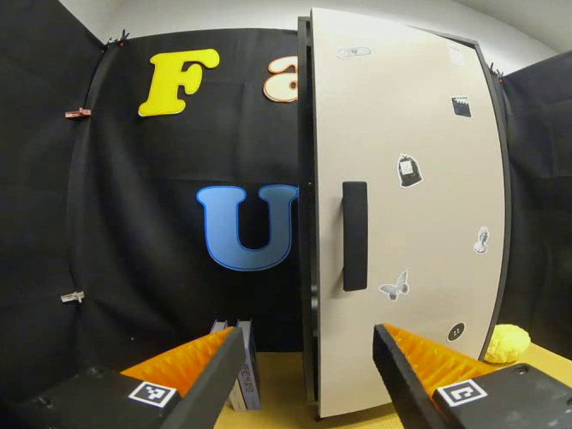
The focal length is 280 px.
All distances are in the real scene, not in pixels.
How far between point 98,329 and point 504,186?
1.26m

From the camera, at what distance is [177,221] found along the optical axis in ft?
2.67

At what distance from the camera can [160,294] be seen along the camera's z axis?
81.3 cm

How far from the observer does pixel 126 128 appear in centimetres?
79.7

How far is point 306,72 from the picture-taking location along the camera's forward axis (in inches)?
15.18

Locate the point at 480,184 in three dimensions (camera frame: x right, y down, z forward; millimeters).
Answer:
(326, -53, 373)

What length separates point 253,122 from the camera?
842 millimetres

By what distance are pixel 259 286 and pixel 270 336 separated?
0.695 feet

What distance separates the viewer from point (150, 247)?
0.81 meters

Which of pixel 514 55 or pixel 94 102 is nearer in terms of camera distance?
pixel 94 102

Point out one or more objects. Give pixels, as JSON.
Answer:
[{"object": "cabinet door", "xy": [411, 215]}]

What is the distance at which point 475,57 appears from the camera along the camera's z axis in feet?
1.18

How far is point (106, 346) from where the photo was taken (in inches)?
29.48

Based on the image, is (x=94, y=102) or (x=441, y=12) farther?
(x=441, y=12)

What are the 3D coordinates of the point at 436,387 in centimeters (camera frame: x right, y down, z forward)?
(5.5, 7.7, 7.3)

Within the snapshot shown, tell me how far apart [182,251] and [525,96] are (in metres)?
1.54

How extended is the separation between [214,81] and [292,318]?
0.95 m
